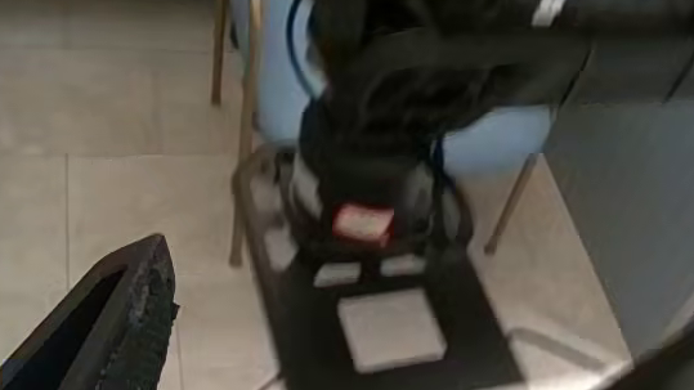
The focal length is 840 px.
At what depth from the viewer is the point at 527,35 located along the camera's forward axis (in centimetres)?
45.4

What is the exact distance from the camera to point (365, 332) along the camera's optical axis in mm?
528

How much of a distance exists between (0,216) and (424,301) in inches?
48.60

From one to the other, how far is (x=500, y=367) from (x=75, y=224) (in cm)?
124.5

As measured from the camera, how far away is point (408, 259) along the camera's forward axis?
22.29 inches

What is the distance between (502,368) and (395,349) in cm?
7.1

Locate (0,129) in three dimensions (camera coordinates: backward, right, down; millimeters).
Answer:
(-1737, -676, -124)

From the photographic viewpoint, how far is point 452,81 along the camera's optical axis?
459mm

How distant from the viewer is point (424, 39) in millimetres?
438

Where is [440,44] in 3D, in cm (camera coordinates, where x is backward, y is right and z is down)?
(-44.2, 5.0, -7.7)

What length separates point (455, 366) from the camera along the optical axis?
20.56 inches

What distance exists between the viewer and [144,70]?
1.965m

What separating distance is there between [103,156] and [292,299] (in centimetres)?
130.9

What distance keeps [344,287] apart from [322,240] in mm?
34

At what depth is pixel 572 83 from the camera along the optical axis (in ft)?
1.552

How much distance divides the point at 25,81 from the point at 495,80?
5.174ft

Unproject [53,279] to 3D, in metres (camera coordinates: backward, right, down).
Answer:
(-1.512, -0.512, 0.152)

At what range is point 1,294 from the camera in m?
1.470
